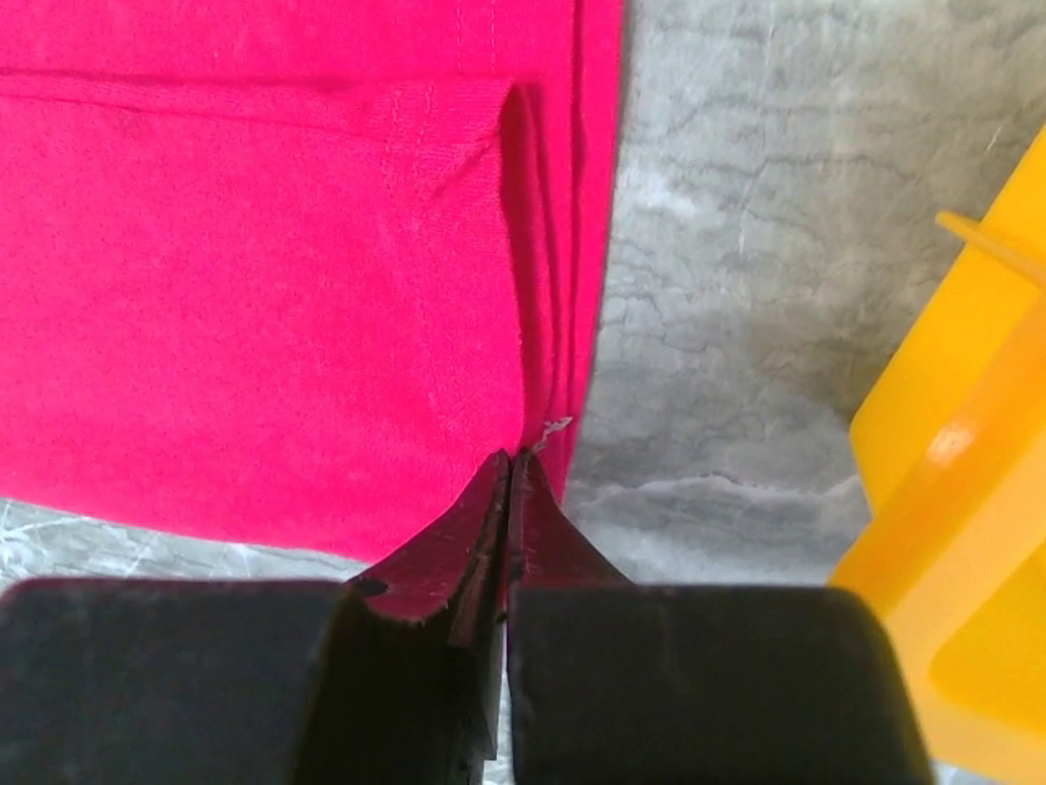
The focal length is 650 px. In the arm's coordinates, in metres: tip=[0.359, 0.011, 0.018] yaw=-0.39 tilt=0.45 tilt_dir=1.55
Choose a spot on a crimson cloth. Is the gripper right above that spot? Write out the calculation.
Crimson cloth: at (303, 228)
Spot straight below the gripper: (517, 456)
Offset right in the image ~ -0.045 m
Offset up in the image ~ 0.054 m
Image right, in the arm's axes = (cos(yaw), sin(yaw)) = (cos(-0.39), sin(-0.39)) = (0.925, -0.380)
Image up, in the arm's axes = (-sin(yaw), cos(yaw)) = (0.380, 0.925)
Move = offset right * image right + offset up * image up = -0.045 * (0.925, -0.380) + 0.054 * (0.380, 0.925) = (-0.021, 0.067) m
Goal = tip + move = (0.359, 0.011) + (-0.021, 0.067) = (0.338, 0.078) m
Length of the move = sqrt((-0.021)**2 + 0.067**2) = 0.070 m
Lined up (within 0.02 m)? 0.070 >= 0.02, so no
